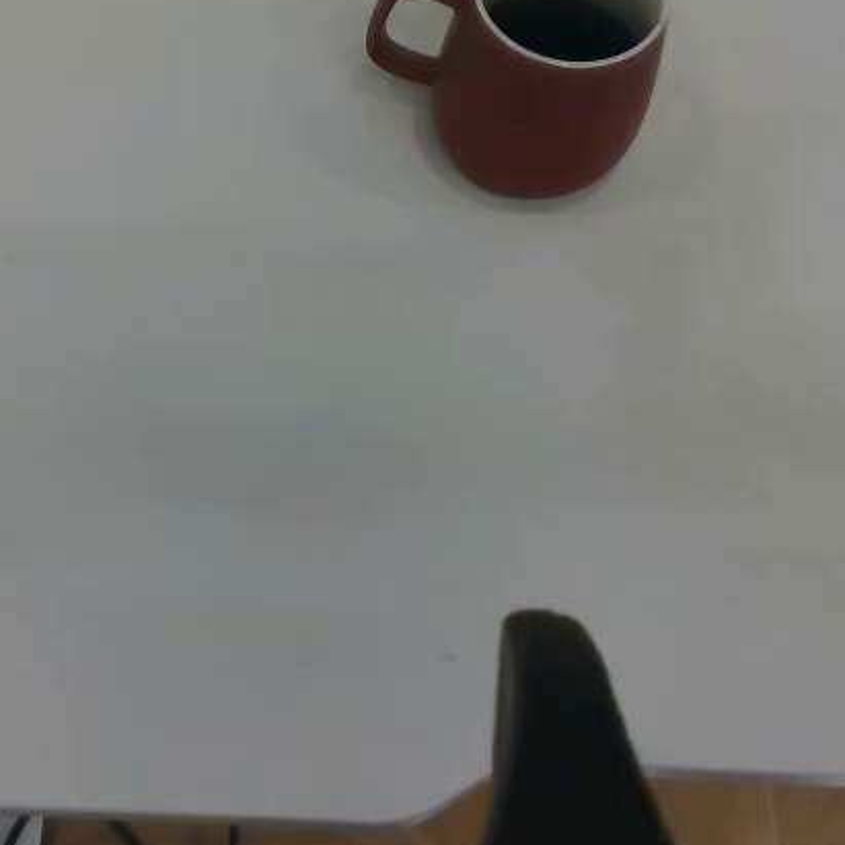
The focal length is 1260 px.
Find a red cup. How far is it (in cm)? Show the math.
Pixel: (531, 122)
Edges: (433, 98), (665, 22)
Size in pixels = sqrt((665 - 433)^2 + (98 - 22)^2) = 244 px
Physical size ≈ 10.8 cm
Distance = focal length * physical size / size in pixels = 1260 * 10.8 / 244 = 55.8 cm
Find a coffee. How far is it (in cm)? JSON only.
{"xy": [554, 23], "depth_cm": 53.8}
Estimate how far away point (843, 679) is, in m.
0.479
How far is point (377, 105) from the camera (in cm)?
59.2
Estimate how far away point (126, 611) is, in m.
0.482
